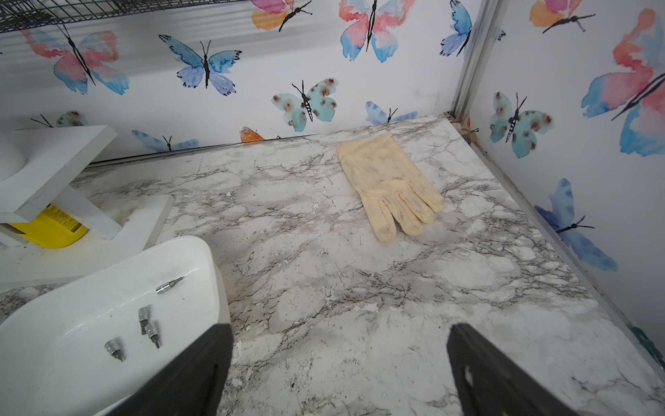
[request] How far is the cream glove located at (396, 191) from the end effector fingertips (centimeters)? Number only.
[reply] 34.9
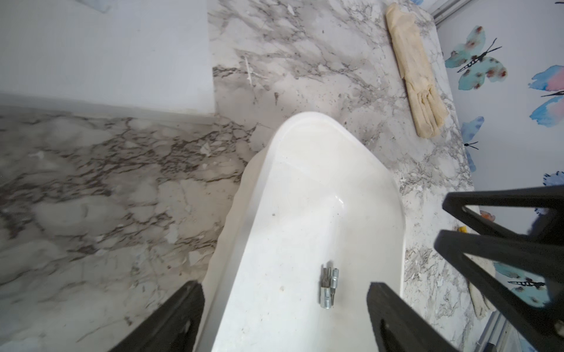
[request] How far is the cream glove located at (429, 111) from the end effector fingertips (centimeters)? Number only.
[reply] 44.6
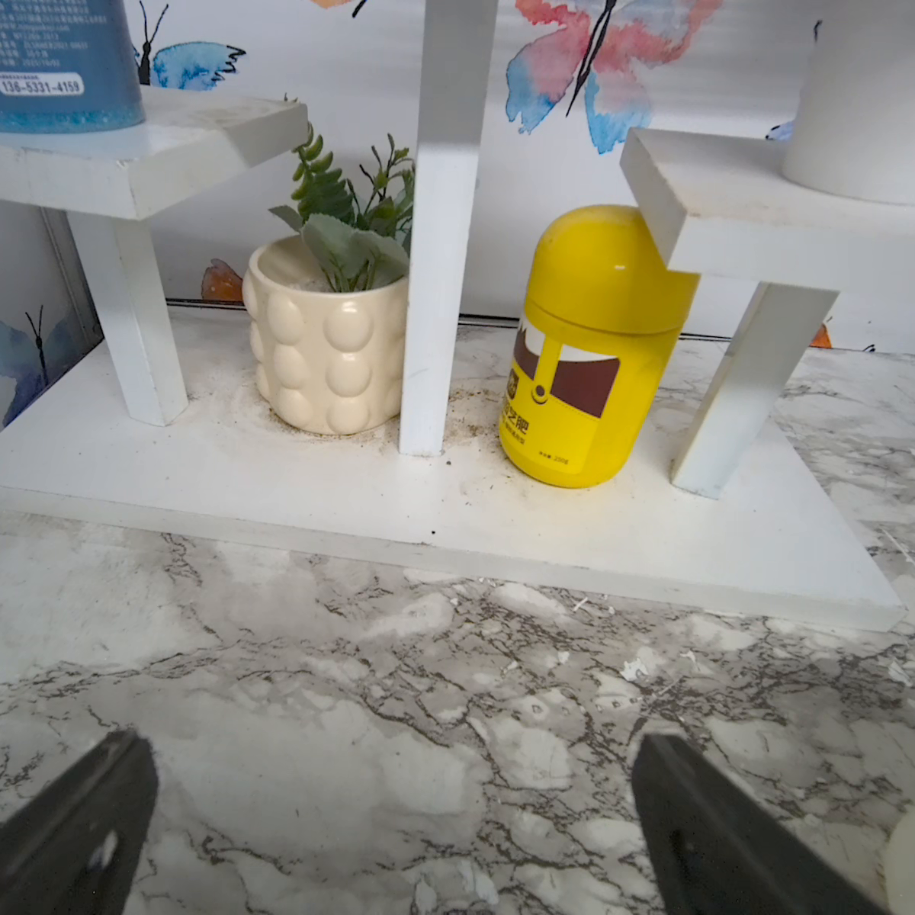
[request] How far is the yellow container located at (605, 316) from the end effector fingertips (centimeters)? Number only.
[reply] 18.7
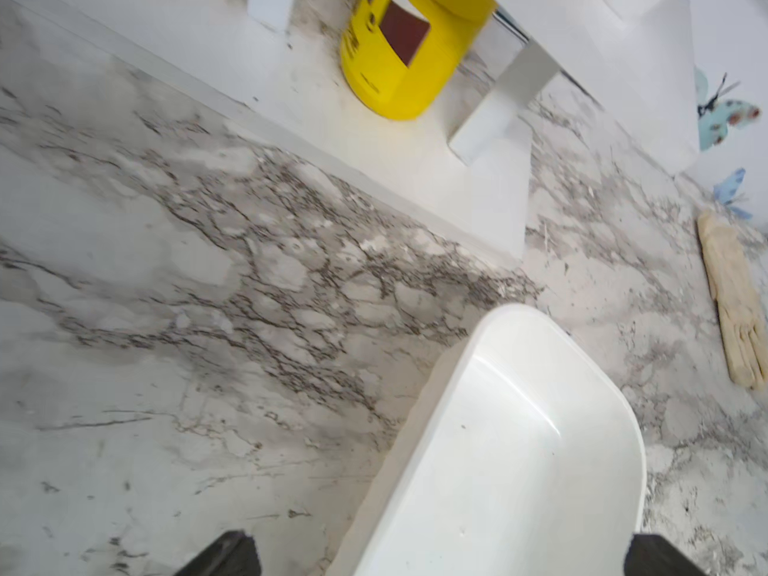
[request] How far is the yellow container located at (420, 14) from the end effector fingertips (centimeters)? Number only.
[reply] 24.7
